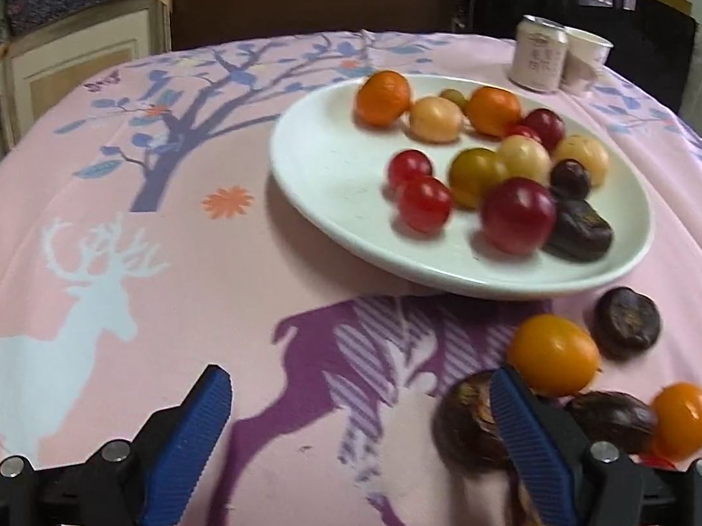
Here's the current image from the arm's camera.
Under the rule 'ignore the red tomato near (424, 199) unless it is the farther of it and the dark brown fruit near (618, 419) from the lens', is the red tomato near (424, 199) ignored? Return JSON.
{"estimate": "no"}
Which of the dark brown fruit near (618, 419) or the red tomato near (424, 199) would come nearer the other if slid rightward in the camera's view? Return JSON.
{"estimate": "the red tomato"}
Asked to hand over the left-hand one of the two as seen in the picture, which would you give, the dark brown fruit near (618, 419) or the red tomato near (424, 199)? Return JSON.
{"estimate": "the red tomato"}
